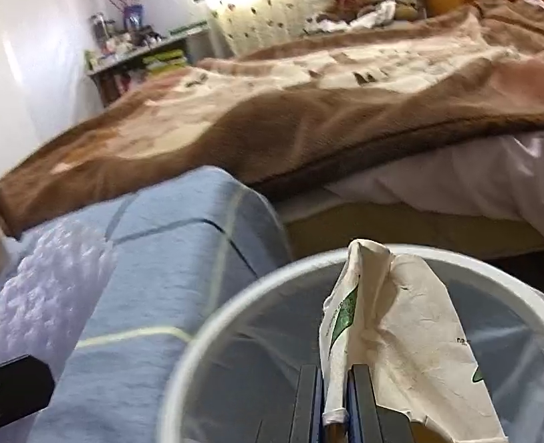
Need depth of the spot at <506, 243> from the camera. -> 59.8 cm
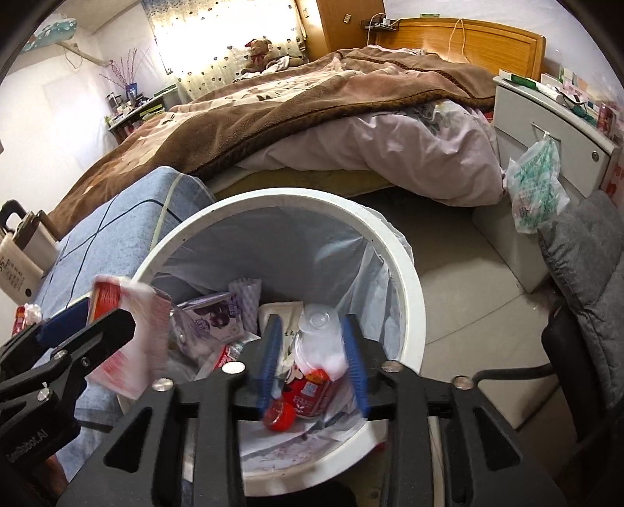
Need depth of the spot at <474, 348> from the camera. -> 52.1 cm
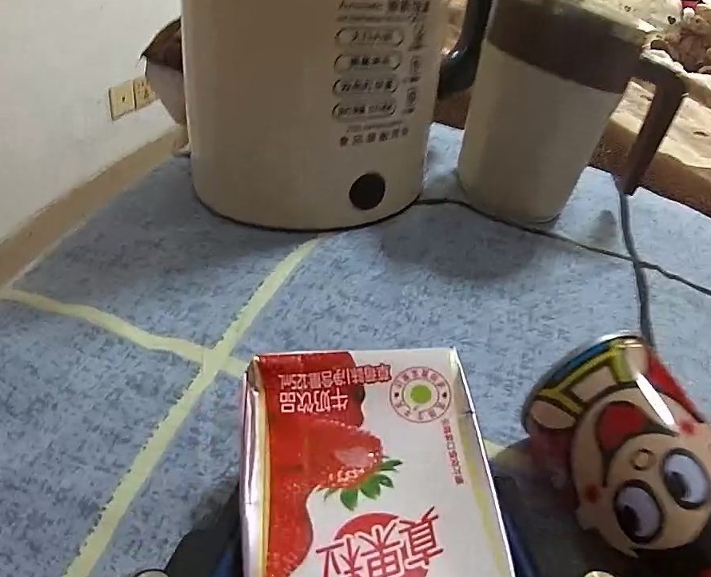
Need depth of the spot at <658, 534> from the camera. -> 9.1 cm
